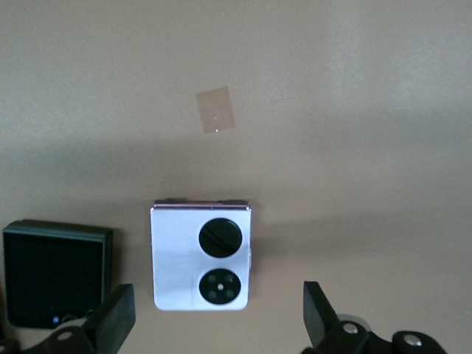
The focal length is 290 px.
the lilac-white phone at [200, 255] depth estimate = 0.215 metres
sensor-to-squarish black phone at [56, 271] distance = 0.214 metres
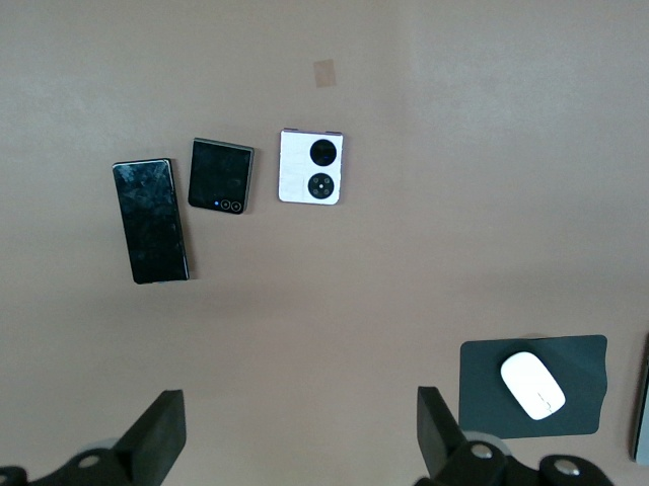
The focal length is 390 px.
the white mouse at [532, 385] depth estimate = 0.529 metres
